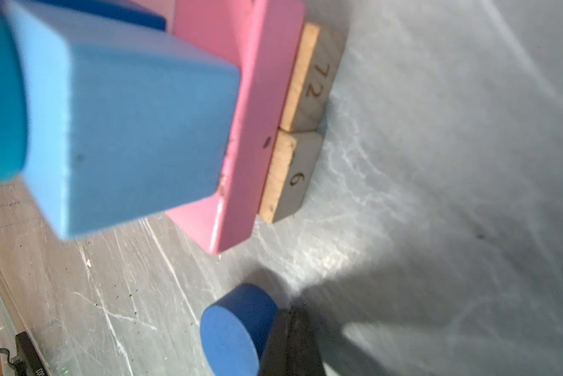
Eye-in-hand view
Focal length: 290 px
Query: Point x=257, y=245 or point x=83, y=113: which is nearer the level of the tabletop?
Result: point x=257, y=245
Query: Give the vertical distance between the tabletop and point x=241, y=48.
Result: 1.2 in
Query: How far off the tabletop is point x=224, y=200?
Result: 1.1 in
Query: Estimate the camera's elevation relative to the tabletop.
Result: 2.9 in
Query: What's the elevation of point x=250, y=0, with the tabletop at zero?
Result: 1.2 in
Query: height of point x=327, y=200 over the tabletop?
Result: 0.0 in
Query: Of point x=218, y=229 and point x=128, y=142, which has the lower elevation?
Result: point x=218, y=229
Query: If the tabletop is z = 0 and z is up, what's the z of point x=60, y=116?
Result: 2.4 in
